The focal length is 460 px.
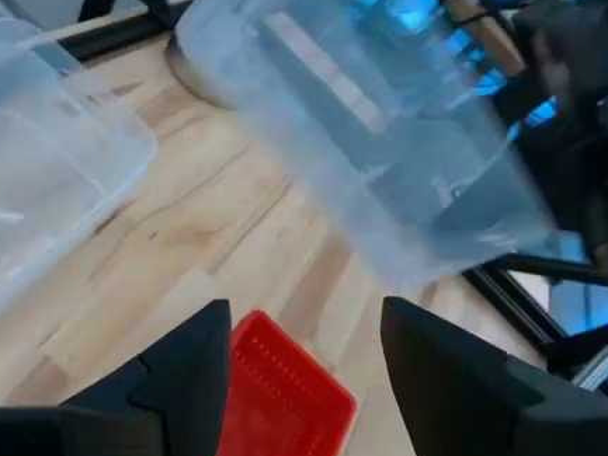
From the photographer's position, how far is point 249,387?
381 mm

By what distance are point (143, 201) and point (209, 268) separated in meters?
0.089

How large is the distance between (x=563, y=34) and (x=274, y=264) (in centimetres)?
32.7

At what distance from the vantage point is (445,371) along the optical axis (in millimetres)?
78

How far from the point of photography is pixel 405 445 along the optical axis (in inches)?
18.49

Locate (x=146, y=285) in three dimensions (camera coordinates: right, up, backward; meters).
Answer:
(-0.136, -0.050, -0.380)

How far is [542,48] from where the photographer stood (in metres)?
0.240

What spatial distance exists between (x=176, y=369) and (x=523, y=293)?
2.597ft

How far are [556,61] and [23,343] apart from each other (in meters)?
0.366

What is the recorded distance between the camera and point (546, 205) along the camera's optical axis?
270 millimetres

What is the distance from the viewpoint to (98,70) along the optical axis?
46.5cm

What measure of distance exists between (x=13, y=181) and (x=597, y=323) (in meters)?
0.765

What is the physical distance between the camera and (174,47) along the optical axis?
20.82 inches

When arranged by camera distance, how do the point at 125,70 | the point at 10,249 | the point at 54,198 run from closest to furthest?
the point at 10,249 → the point at 54,198 → the point at 125,70

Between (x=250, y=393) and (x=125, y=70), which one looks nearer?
(x=250, y=393)

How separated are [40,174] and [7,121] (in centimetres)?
5.6

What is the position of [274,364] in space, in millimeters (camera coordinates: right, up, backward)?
(-25, -112, -371)

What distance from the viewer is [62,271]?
34.1 centimetres

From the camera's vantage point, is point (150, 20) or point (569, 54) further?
point (150, 20)

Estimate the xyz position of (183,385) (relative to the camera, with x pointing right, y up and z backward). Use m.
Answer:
(-0.018, -0.023, -0.065)

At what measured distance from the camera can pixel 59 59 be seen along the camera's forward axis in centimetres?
35.5

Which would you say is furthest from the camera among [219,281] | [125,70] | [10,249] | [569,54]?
[125,70]

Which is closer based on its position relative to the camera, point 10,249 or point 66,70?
point 10,249
